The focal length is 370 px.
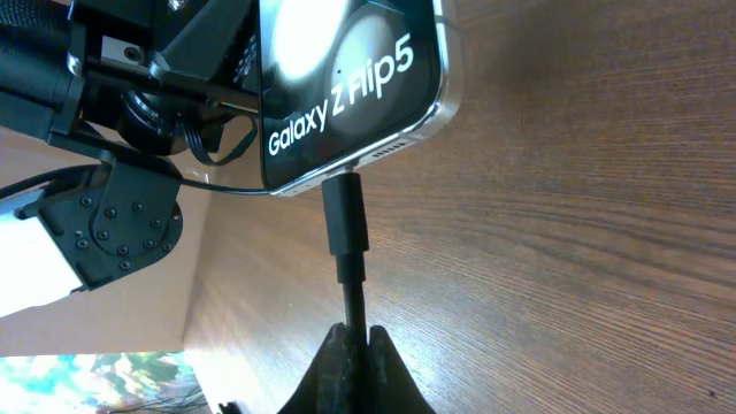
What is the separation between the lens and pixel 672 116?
184 millimetres

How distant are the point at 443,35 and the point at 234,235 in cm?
66.7

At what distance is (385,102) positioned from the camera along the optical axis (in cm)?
7.6

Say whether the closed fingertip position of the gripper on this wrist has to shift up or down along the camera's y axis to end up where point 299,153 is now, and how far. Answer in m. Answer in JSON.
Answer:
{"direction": "up", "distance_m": 0.048}

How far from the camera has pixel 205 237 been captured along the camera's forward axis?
0.835 m

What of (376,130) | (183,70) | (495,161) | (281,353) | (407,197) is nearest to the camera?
(376,130)

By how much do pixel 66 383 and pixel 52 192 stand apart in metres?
2.638

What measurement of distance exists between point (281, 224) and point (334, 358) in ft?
1.537

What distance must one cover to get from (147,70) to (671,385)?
26.7 centimetres

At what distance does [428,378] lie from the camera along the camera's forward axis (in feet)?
0.908

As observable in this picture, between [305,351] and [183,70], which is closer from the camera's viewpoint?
[183,70]

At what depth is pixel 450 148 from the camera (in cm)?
29.9

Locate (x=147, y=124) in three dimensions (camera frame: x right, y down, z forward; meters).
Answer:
(-0.123, -0.046, 0.211)

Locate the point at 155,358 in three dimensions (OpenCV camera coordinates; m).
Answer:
(-1.321, 0.964, 2.342)

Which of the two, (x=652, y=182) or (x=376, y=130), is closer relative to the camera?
(x=376, y=130)

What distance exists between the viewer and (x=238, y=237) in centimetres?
66.0

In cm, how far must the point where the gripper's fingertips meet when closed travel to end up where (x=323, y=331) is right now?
32.1

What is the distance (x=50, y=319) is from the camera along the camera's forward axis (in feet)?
2.347

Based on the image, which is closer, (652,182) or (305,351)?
(652,182)

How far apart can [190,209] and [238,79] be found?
2.516 ft

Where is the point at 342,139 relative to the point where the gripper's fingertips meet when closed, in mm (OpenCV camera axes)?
(-5, -50, -10)

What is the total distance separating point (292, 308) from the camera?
458 millimetres

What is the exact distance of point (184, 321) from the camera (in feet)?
2.804

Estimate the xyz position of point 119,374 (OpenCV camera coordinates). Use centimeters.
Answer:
(-149.0, 102.2, 224.3)

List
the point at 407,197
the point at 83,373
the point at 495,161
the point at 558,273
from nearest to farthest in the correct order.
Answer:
the point at 558,273, the point at 495,161, the point at 407,197, the point at 83,373

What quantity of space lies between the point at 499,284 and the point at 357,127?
19.8 cm

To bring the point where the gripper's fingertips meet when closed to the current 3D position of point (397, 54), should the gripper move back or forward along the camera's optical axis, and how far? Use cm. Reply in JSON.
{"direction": "back", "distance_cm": 2.1}
